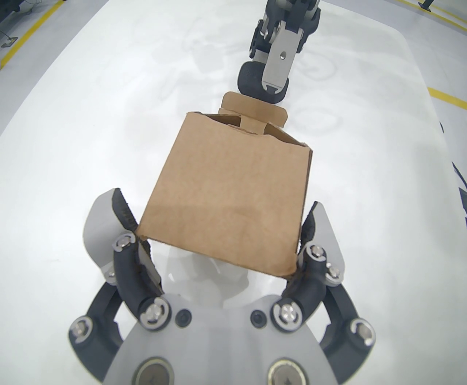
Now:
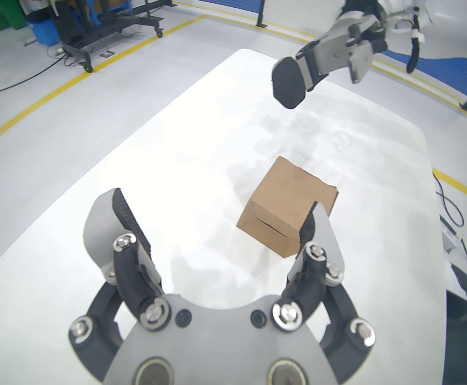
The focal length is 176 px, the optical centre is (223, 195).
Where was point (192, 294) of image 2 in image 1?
hidden
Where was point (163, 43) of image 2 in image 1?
[71, 5]
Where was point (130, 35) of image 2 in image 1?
[29, 9]
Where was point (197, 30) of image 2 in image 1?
out of view
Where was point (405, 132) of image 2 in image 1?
[393, 40]
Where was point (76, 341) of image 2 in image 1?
on the gripper
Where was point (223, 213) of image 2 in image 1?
hidden
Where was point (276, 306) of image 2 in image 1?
on the gripper
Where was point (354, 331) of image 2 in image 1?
on the gripper
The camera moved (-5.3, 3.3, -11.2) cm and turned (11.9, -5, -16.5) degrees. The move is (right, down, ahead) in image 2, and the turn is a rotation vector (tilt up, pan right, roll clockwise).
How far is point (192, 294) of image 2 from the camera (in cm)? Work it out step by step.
Match in image 1: hidden, so can't triangulate
Estimated depth ≈ 20.3 cm
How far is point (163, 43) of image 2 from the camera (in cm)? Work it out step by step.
Match in image 1: (71, 5)
Lens distortion: too large to triangulate
Estimated depth ≈ 180.7 cm
